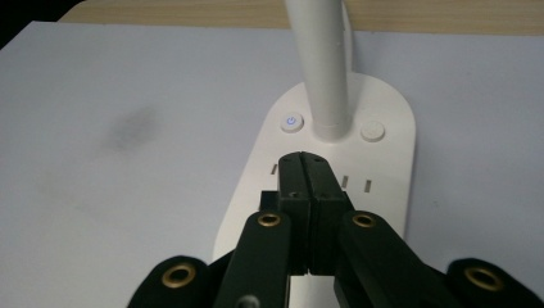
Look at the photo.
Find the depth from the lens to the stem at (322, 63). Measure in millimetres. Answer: ~126 mm.
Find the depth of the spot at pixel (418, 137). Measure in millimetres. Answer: ~193 mm.
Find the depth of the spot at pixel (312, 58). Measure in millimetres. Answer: ~125 mm.
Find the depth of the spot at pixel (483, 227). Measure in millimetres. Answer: ~155 mm.
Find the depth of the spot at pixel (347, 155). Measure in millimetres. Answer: ~167 mm.
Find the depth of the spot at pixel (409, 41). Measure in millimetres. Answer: ~241 mm.
